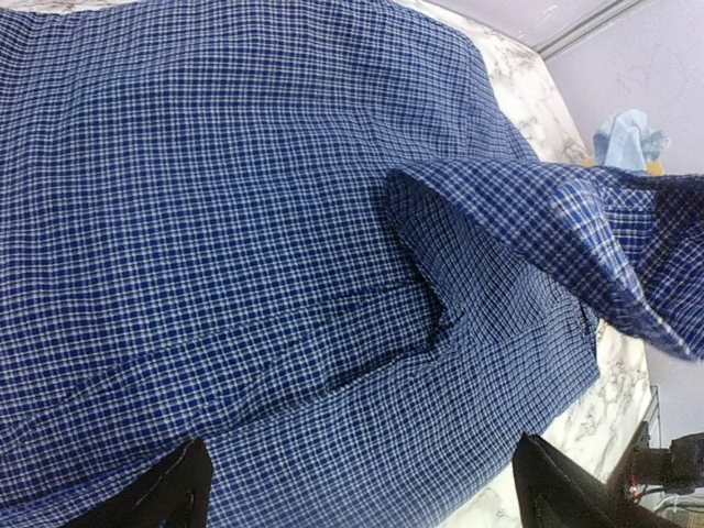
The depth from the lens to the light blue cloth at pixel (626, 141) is 0.37 m.
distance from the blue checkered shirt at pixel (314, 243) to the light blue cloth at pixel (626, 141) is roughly 0.43 m
